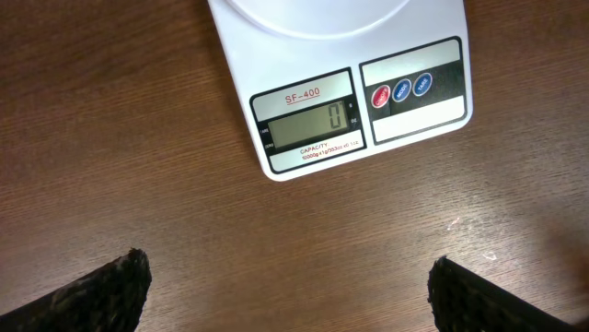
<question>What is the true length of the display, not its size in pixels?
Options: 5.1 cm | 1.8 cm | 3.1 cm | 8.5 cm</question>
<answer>5.1 cm</answer>
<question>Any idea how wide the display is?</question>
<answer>1.7 cm.</answer>
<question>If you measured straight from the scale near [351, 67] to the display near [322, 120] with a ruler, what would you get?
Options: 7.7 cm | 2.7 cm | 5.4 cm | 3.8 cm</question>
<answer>3.8 cm</answer>
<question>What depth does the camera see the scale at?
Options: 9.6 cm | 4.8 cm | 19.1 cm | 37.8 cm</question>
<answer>19.1 cm</answer>
